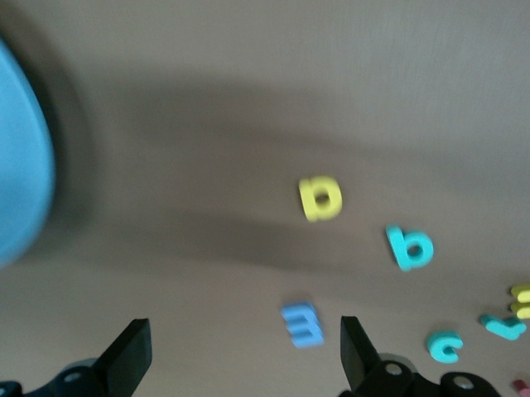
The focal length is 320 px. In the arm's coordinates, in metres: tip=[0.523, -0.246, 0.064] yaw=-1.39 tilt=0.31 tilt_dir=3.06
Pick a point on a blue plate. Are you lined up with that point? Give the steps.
Blue plate: at (26, 149)
Spot straight below the gripper: (261, 251)
Gap right in the image ≈ -0.149 m
Gap up in the image ≈ 0.075 m
Image right, in the arm's axes = (cos(yaw), sin(yaw)) = (cos(-1.39), sin(-1.39)) = (0.180, -0.984)
Image up, in the arm's axes = (-sin(yaw), cos(yaw)) = (0.984, 0.180)
Move = gap right × image right + gap up × image up = -0.149 × (0.180, -0.984) + 0.075 × (0.984, 0.180) = (0.047, 0.160) m
Goal = tip + move = (0.523, -0.246) + (0.047, 0.160) = (0.570, -0.086) m
Distance to move = √(0.047² + 0.160²) = 0.167 m
Lined up (within 0.02 m)? 0.167 ≥ 0.02, so no
